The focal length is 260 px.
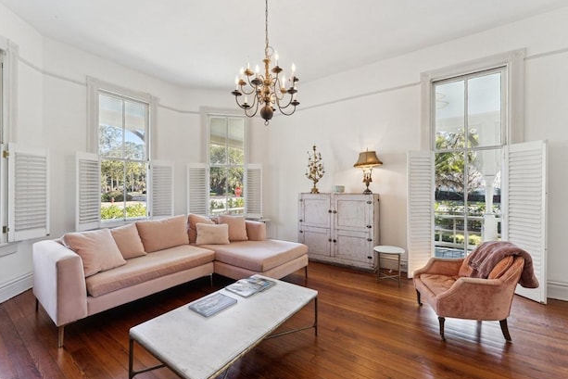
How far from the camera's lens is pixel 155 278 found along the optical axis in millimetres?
2813

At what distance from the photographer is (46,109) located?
340 cm

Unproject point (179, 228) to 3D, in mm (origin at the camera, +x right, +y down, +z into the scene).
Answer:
(-1526, 568, 3774)

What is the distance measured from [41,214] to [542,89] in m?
6.27

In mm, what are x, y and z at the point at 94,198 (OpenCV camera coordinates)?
(-2801, 138, 3797)

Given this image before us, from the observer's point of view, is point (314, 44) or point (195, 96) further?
point (195, 96)

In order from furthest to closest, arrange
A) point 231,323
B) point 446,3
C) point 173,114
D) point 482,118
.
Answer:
point 173,114, point 482,118, point 446,3, point 231,323

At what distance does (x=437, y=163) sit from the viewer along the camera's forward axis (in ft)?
12.8

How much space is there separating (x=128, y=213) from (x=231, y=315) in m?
3.29

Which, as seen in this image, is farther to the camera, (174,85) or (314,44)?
(174,85)

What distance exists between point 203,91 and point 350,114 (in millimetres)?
2906

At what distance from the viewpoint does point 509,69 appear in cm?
332

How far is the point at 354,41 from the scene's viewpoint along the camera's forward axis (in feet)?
11.9

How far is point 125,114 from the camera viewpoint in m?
4.30

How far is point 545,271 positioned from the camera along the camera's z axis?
2.93 meters

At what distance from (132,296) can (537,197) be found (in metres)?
4.49

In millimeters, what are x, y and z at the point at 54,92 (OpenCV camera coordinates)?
(-3108, -1313, 3473)

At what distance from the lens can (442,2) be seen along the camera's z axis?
288 cm

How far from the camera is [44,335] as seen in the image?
7.37 ft

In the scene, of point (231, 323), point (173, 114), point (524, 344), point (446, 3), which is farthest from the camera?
point (173, 114)

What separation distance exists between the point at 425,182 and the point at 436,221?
63cm

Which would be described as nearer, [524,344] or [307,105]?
[524,344]

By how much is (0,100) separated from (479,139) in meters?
5.93
